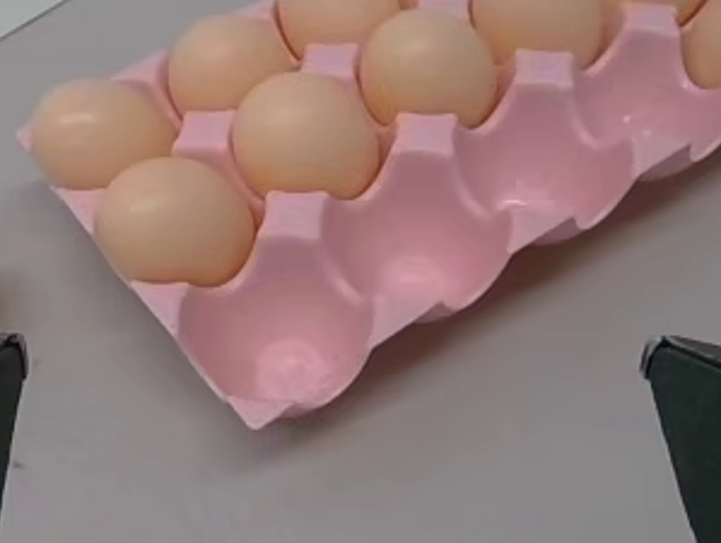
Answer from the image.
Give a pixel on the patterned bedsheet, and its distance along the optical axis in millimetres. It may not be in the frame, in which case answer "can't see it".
can't see it
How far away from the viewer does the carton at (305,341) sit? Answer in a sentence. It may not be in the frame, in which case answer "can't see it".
It's about 251 millimetres away.
